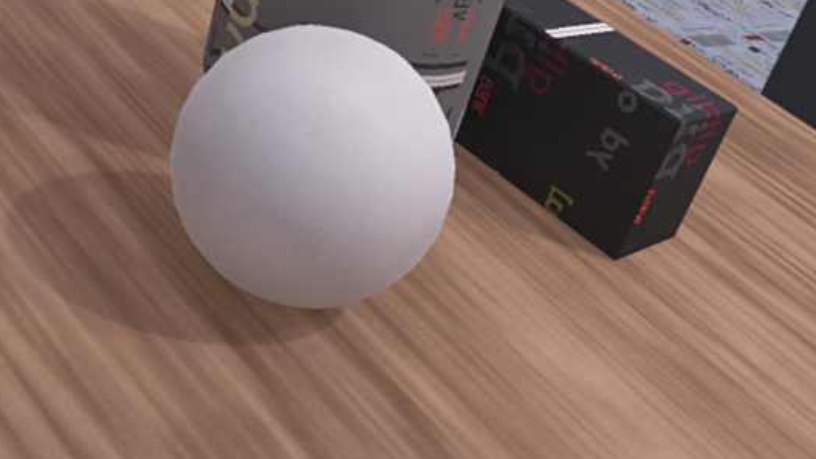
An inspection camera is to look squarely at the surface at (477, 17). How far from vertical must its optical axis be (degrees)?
90
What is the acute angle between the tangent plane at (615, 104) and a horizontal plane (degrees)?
90
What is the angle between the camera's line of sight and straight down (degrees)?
59
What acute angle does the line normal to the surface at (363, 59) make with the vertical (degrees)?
9
